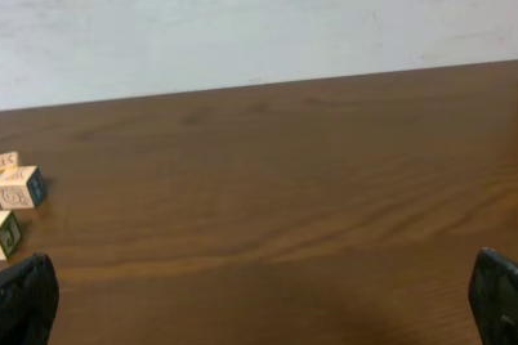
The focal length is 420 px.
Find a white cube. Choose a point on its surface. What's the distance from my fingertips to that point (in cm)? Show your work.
Where the fingertips would meet: at (254, 289), depth ≈ 9.5 cm
White cube: at (19, 184), depth ≈ 38.2 cm
Ahead = object depth − fingertip depth = 38.2 − 9.5 = 28.7 cm
Right of the fingertips ≈ -21.6 cm
Down from the fingertips ≈ 1.0 cm
Total distance = √(ahead² + right² + down²) = √(28.7² + (-21.6)² + 1.0²) = 35.9 cm
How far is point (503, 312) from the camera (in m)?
0.083
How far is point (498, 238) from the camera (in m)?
0.339
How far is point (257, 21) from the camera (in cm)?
56.8
